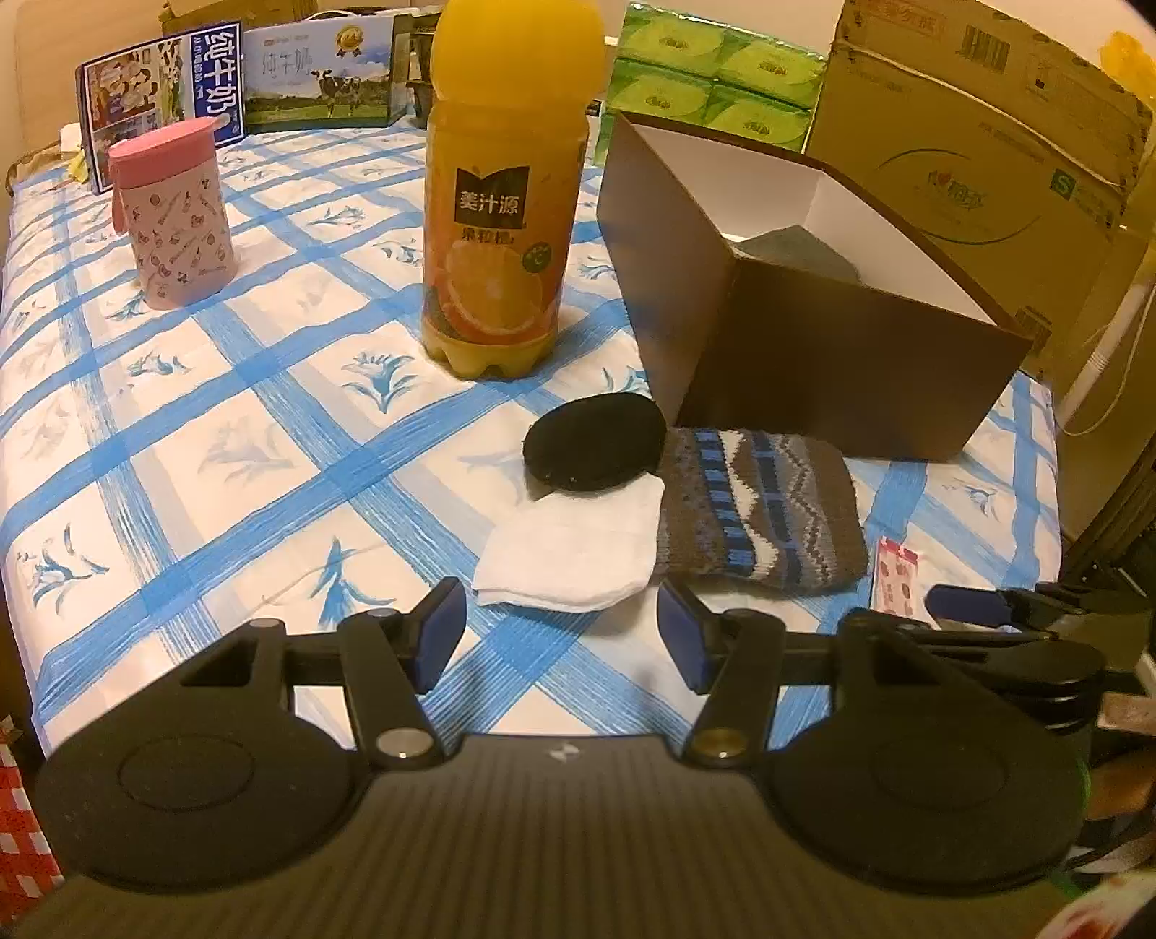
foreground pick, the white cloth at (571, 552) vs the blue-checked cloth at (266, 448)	The white cloth.
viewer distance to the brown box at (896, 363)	25.6 cm.
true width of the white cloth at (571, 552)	7.7 cm.
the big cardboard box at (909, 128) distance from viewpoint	43.5 cm.
